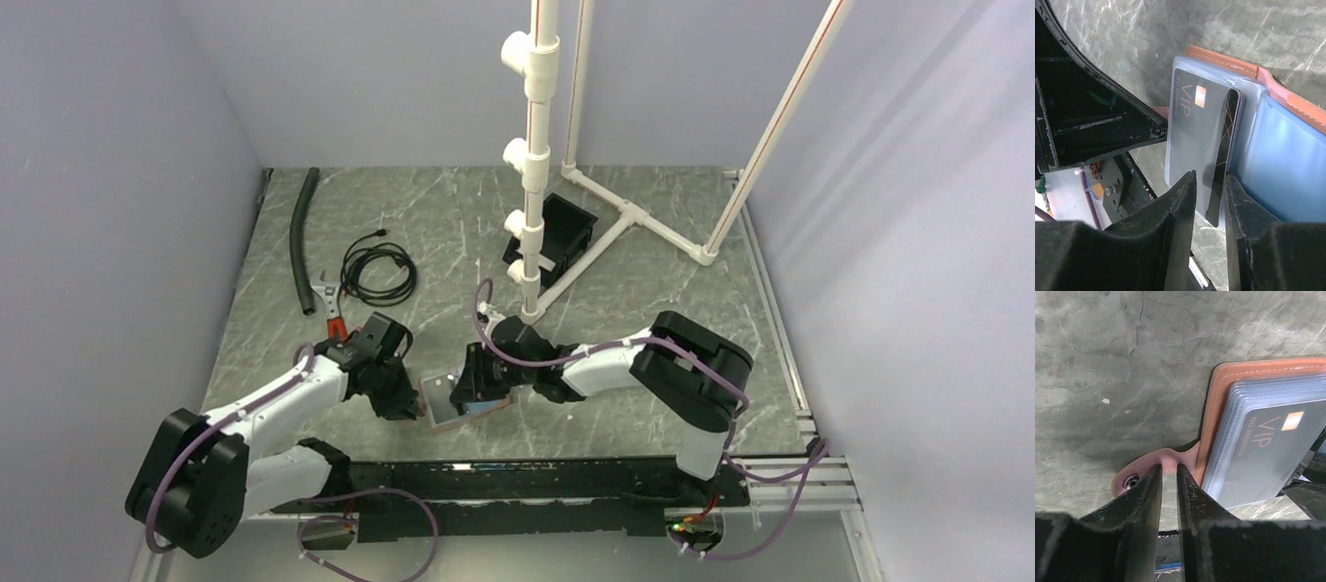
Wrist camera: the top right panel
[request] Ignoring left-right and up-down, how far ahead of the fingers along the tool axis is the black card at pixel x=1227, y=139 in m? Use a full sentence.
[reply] The approach depth from the fingertips to the black card at pixel x=1227, y=139 is about 0.008 meters.
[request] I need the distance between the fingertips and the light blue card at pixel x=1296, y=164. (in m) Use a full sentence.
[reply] The light blue card at pixel x=1296, y=164 lies roughly 0.056 meters from the fingertips.
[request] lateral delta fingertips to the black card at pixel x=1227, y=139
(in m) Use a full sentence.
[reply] The lateral shift required before the jaws line up with the black card at pixel x=1227, y=139 is 0.010 meters to the right.
